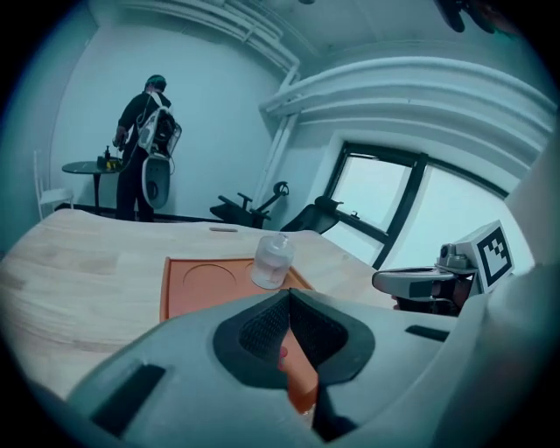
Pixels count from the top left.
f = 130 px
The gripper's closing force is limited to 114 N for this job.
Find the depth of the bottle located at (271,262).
0.20 m
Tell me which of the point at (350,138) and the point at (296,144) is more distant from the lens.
the point at (296,144)
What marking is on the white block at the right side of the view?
It has a black and white square marker pattern, like a printed code.
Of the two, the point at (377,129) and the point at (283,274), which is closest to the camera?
the point at (283,274)
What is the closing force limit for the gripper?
114 N
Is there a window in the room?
Yes, there is.
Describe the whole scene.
A gripper is held over a light wooden table with an orange tray and a clear container on it. In the background, someone in dark clothes stands by a small round table, wearing equipment on their back. The room has pale walls, pipes along the top and a dark-framed window on the right.
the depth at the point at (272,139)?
1.90 m
